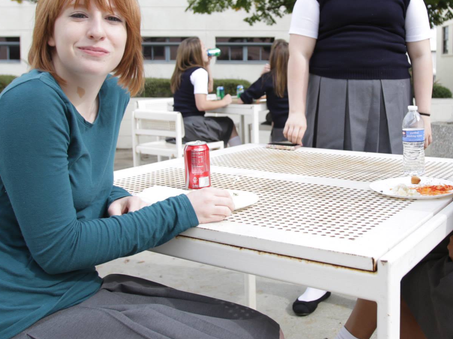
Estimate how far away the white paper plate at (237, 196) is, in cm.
158.1
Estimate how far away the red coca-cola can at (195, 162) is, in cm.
164.6
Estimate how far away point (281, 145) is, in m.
2.502
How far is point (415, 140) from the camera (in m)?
1.837
